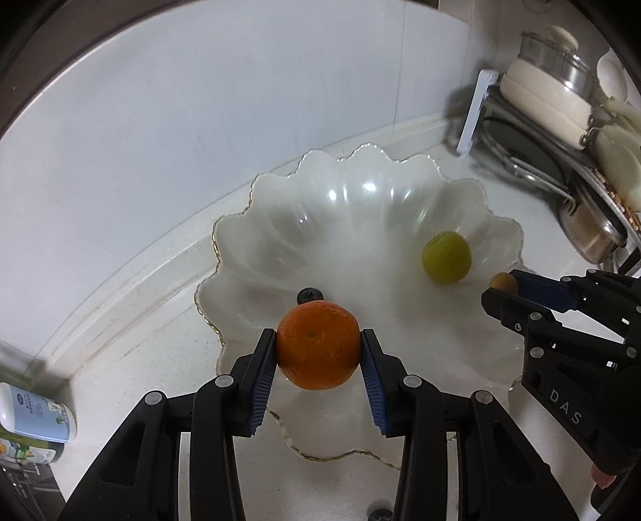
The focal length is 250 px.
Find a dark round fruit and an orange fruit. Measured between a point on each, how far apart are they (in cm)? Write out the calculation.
Dark round fruit: at (310, 293), depth ≈ 21.0 cm
Orange fruit: at (319, 335), depth ≈ 10.4 cm
Difference across the image ≈ 1.1 cm
Depth difference = 21.0 - 10.4 = 10.6 cm
Total distance = √(difference across the image² + depth difference²) = √(1.1² + 10.6²) = 10.7 cm
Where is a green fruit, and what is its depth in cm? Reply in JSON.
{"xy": [446, 257], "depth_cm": 19.2}
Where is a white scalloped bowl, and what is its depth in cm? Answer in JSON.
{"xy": [348, 227], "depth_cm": 25.7}
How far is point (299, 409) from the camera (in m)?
0.143
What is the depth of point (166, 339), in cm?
21.6
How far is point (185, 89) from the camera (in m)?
0.122
